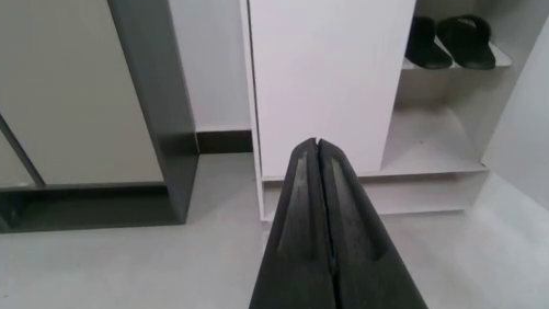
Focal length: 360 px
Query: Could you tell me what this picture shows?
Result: A dark gripper points toward a white cabinet with an open section holding footwear, with a grey cabinet to the left and a pale floor below.
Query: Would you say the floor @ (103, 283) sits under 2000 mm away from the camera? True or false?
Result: True.
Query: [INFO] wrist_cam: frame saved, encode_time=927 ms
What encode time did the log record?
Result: The log recorded an encode time of 927 ms.
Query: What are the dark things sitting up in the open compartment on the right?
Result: They are a pair of black slippers.
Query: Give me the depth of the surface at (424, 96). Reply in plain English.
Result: Looking through the camera, the surface at (424, 96) is about 1011 mm away.
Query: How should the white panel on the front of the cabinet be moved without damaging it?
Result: Move it slowly and gently in the direction it is built to open, and stop if it resists.
